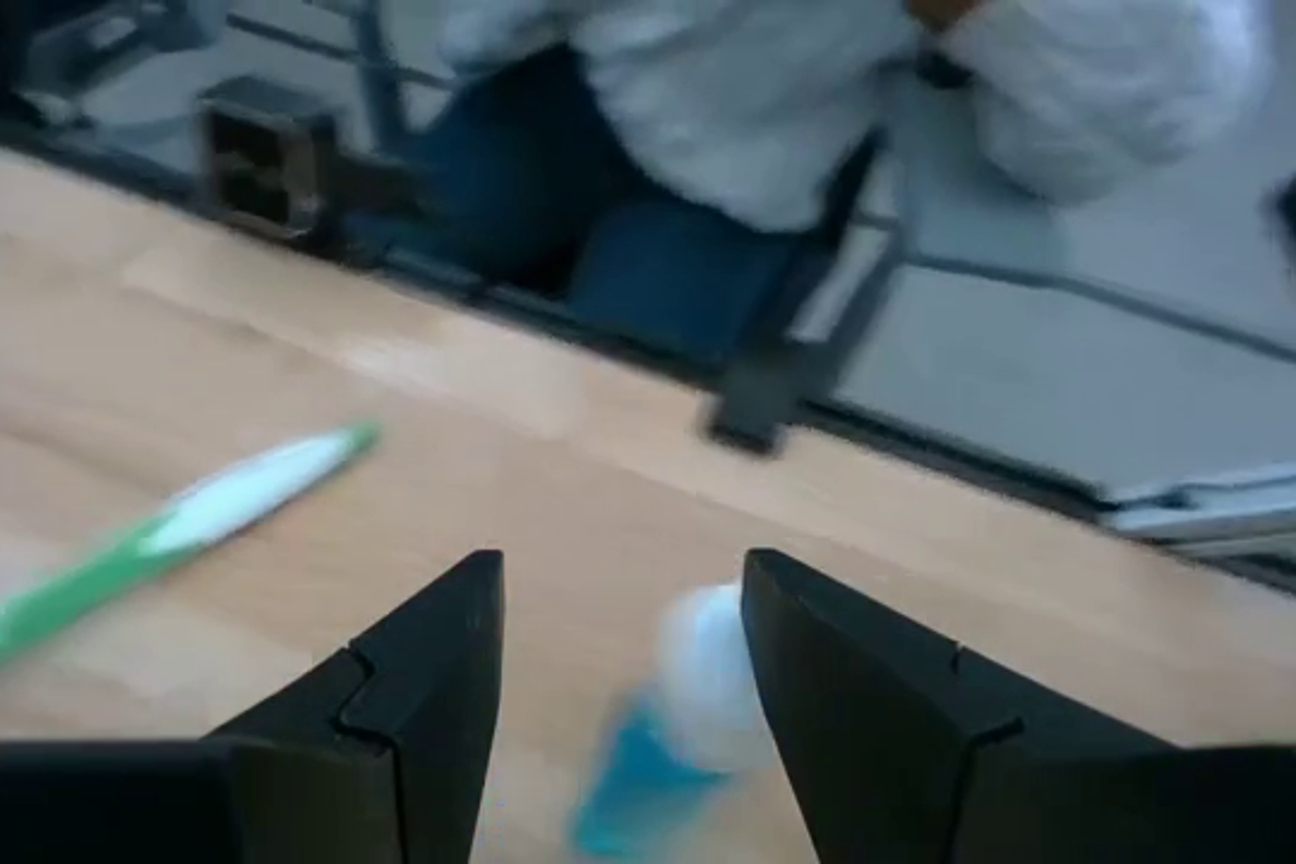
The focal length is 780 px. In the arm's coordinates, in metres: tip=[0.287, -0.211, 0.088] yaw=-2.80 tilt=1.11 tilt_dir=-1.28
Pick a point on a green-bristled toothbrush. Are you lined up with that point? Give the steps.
Green-bristled toothbrush: pixel (241, 493)
Spot straight below the gripper: (560, 804)
Error right in the image ≈ -0.087 m
Error up in the image ≈ 0.074 m
Image right, in the arm's axes = (cos(yaw), sin(yaw)) = (cos(-2.80), sin(-2.80)) = (-0.942, -0.335)
Image up, in the arm's axes = (-sin(yaw), cos(yaw)) = (0.335, -0.942)
Move = error right * image right + error up * image up = -0.087 * (-0.942, -0.335) + 0.074 * (0.335, -0.942) = (0.107, -0.041) m
New position = tip + move = (0.287, -0.211) + (0.107, -0.041) = (0.394, -0.252) m
Length of the move = sqrt(0.107^2 + (-0.041)^2) = 0.115 m
Lined up (within 0.02 m)? 0.115 >= 0.02, so no
